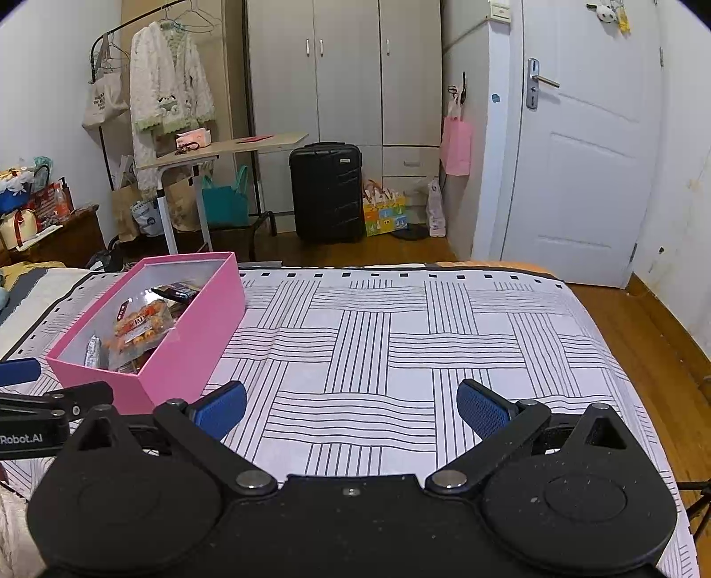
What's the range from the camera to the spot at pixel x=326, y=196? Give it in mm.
About 1633 millimetres from the camera.
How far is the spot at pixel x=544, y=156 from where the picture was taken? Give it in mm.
Estimated at 1107 millimetres.
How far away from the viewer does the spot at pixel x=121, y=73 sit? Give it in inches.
The depth is 44.1 inches.
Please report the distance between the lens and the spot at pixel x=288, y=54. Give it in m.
The camera is 1.348 metres from the spot at pixel x=288, y=54.
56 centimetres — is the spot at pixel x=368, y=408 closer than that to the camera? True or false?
true
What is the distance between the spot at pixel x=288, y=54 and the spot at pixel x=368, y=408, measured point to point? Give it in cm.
approx 177.8 centimetres
